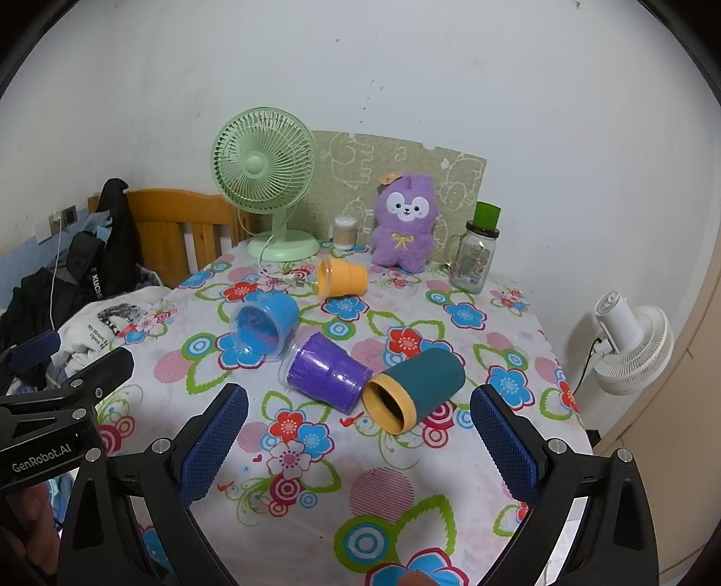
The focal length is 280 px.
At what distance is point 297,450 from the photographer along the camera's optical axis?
24.0cm

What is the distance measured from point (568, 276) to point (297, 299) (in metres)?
0.720

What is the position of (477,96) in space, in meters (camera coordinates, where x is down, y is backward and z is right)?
(-0.486, -0.452, 0.272)

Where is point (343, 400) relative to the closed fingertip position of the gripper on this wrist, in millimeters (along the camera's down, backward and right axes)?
(54, -133, -15)

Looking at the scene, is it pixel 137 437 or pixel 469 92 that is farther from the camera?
pixel 469 92

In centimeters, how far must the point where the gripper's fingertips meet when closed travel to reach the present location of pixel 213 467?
7.7

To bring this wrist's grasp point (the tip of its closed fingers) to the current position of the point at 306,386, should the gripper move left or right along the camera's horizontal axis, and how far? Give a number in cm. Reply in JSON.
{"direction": "left", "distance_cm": 5.4}

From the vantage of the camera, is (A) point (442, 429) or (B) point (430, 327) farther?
(B) point (430, 327)

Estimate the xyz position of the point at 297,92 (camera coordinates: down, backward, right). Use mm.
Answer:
(-533, -517, -150)

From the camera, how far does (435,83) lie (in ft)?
1.498

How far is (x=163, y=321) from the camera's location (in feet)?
1.205

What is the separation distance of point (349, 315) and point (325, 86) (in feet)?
1.801

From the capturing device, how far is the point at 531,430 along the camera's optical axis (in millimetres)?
74

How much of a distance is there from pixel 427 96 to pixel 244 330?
2.003ft

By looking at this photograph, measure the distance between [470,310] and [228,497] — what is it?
0.481 m

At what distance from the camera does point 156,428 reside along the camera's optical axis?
0.220m

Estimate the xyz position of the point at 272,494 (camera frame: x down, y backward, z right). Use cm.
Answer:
(16.4, -19.7, -7.5)

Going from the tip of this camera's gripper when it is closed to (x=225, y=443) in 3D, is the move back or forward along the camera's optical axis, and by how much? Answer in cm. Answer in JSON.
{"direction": "back", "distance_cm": 4.4}

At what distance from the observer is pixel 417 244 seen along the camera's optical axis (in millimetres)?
571

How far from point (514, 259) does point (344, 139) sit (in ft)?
1.723

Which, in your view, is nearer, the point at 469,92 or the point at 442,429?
the point at 442,429

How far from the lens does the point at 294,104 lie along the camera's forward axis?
536 mm

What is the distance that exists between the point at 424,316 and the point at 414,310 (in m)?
0.021

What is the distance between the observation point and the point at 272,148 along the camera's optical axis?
42.0cm

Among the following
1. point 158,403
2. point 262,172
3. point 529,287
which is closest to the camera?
point 158,403

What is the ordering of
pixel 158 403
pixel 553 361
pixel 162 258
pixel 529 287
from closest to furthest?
pixel 158 403, pixel 553 361, pixel 529 287, pixel 162 258

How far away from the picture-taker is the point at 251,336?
1.169ft
